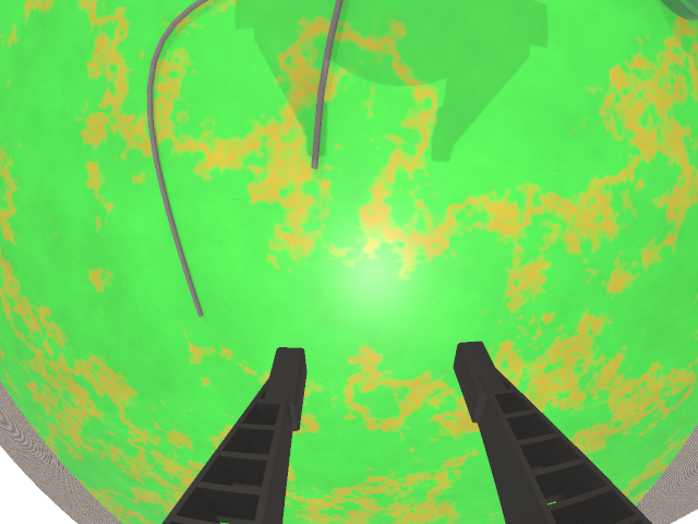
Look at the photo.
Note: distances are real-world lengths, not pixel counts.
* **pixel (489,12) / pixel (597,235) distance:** 6.1 in
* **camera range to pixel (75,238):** 8.8 in
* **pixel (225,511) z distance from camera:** 2.6 in
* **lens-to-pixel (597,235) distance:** 7.7 in
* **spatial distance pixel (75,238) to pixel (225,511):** 10.1 in
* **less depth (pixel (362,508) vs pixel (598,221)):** Pixel (598,221)
